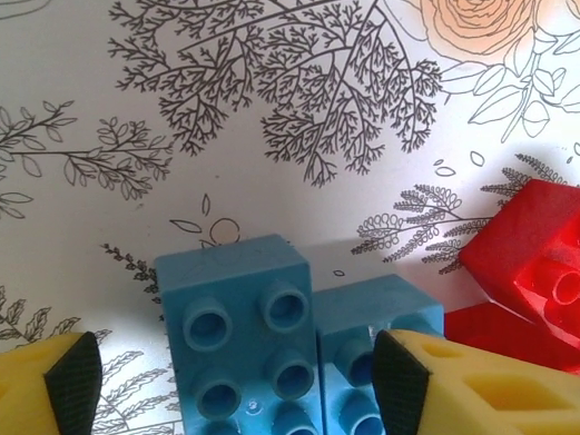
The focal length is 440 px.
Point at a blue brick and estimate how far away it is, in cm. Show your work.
Pixel: (237, 300)
Endpoints: (175, 368), (316, 343)
Size in pixels = sqrt((316 - 175)^2 + (368 - 343)^2) = 143 px
Physical size ≈ 3.0 cm
Distance = focal length * physical size / size in pixels = 440 * 3.0 / 143 = 9.2 cm
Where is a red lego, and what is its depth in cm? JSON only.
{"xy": [524, 258], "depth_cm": 10.9}
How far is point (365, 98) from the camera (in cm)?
10.6
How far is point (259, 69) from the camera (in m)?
0.10
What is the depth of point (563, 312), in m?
0.11
